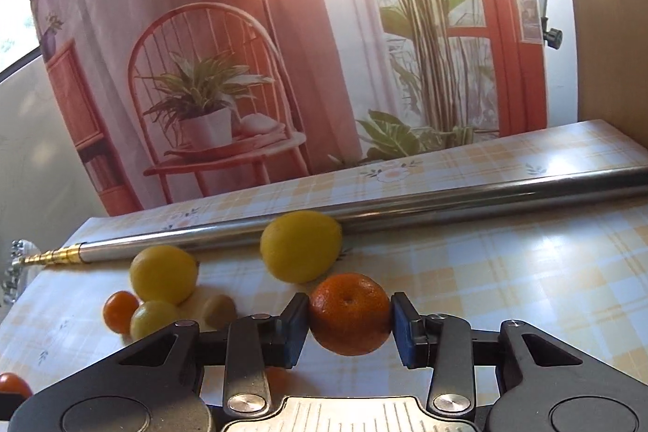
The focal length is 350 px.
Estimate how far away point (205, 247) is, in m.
0.33
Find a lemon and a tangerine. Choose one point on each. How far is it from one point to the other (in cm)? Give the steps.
Lemon: at (300, 243), depth ≈ 24.5 cm
Tangerine: at (349, 306), depth ≈ 12.9 cm
Difference across the image ≈ 3.9 cm
Depth difference = 24.5 − 12.9 = 11.6 cm
Distance = √(difference across the image² + depth difference²) = √(3.9² + 11.6²) = 12.2 cm
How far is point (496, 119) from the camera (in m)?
0.61
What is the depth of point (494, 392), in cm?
15.4
